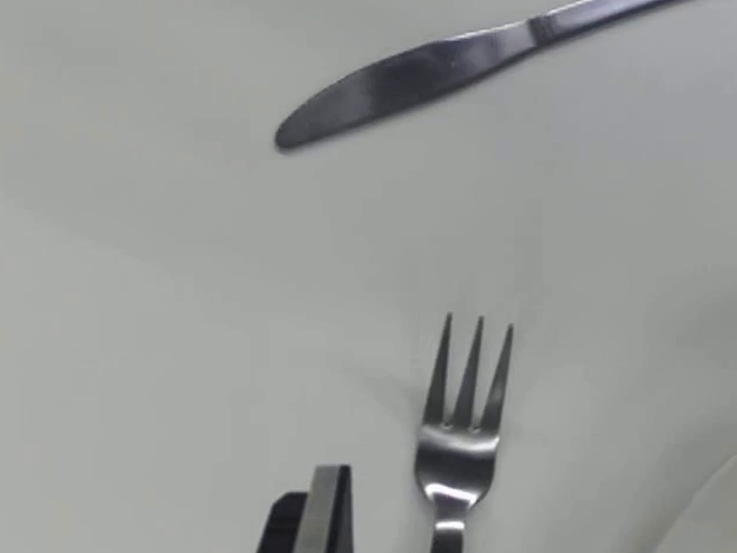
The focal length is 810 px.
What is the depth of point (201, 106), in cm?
25.6
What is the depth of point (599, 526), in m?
0.256
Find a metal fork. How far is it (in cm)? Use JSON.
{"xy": [459, 441], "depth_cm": 25.4}
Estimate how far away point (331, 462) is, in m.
0.255
